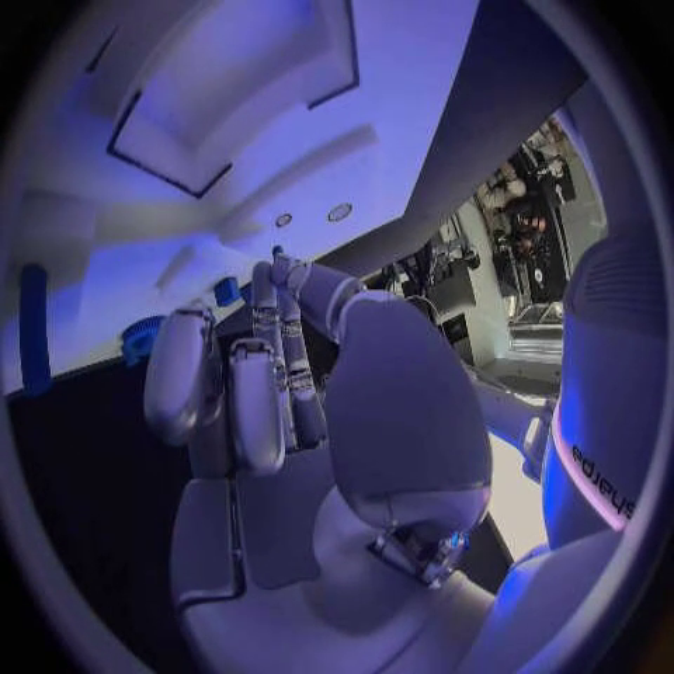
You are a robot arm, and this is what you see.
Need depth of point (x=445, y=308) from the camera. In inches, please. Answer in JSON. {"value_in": 56.8}
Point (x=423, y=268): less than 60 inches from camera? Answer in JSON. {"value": true}
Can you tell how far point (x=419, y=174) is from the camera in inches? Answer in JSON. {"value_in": 5.7}
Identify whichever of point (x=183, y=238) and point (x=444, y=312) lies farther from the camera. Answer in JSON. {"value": "point (x=444, y=312)"}
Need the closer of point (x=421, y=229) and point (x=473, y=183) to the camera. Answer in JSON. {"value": "point (x=473, y=183)"}
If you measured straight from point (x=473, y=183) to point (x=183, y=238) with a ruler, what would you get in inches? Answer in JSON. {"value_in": 13.5}
